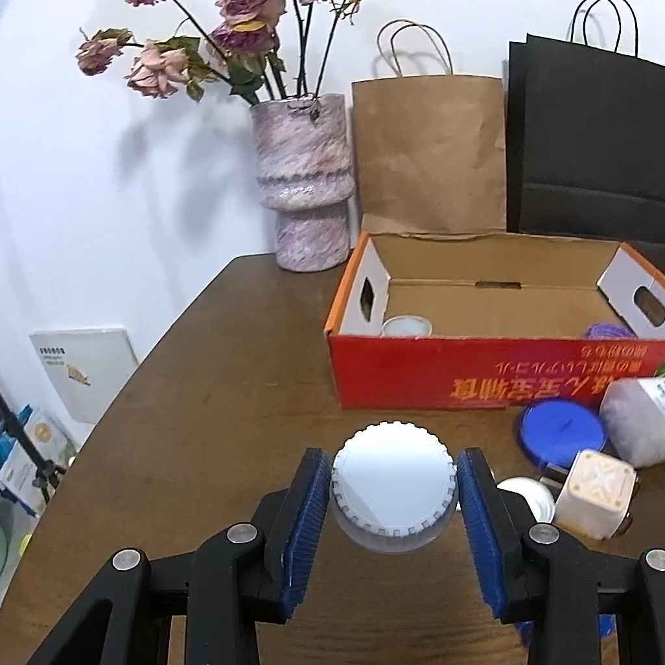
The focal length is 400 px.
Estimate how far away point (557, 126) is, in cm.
40.1
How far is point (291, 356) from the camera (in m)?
0.37
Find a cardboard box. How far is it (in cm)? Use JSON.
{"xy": [511, 306], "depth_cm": 43.6}
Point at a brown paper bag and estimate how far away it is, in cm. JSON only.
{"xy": [428, 134], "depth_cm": 46.5}
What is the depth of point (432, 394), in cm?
29.3
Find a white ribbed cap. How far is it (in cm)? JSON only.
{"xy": [393, 474], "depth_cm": 10.8}
